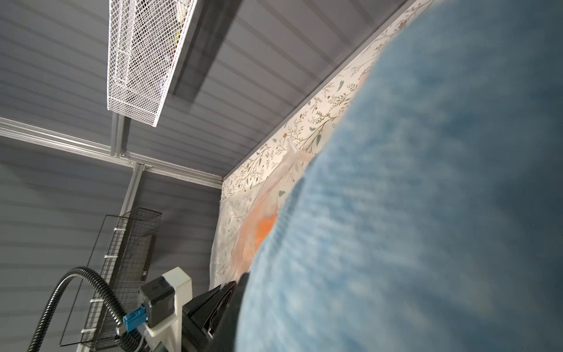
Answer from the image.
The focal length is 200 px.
Distance of the surface at (246, 90) from the lens? No need to be exact.
0.59 metres.

The surface at (190, 155) — depth? No need to be exact.
0.86 metres.

Give the 3D distance separating the surface at (45, 95) and the surface at (60, 119). No need to be exact.
0.10 metres.

Could you estimate how far the surface at (98, 66) is from the camera? No need to be exact.
0.50 metres.

